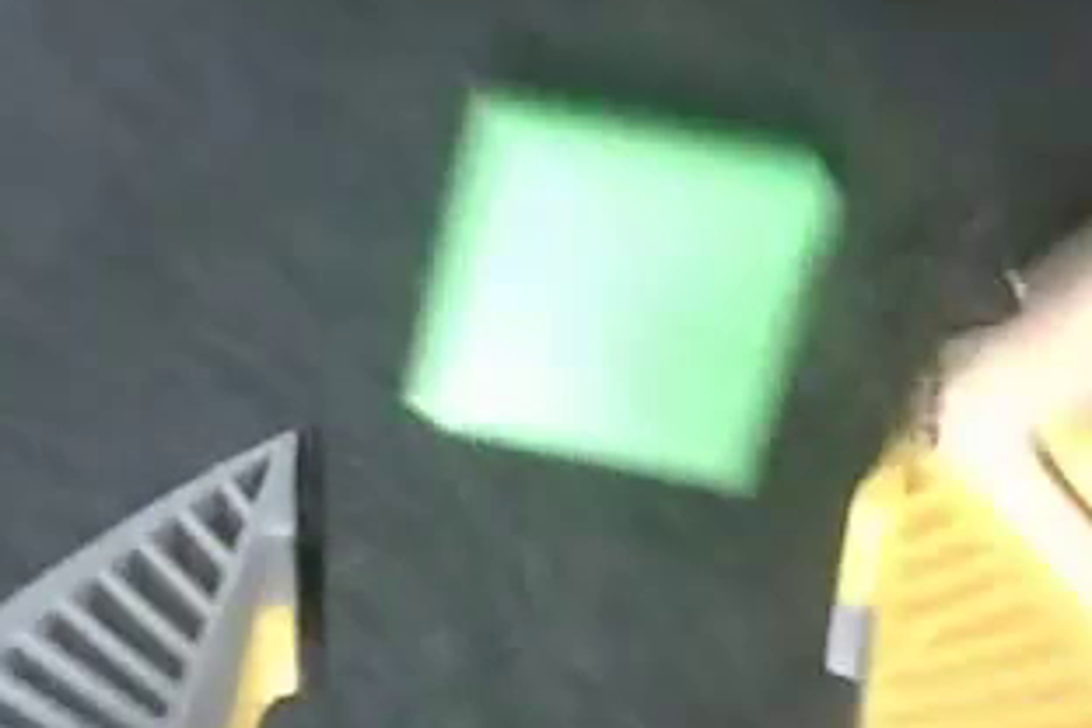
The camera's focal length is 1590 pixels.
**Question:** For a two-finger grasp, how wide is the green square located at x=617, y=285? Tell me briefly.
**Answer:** roughly 38 mm

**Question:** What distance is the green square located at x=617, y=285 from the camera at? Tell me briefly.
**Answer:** 162 mm from the camera.

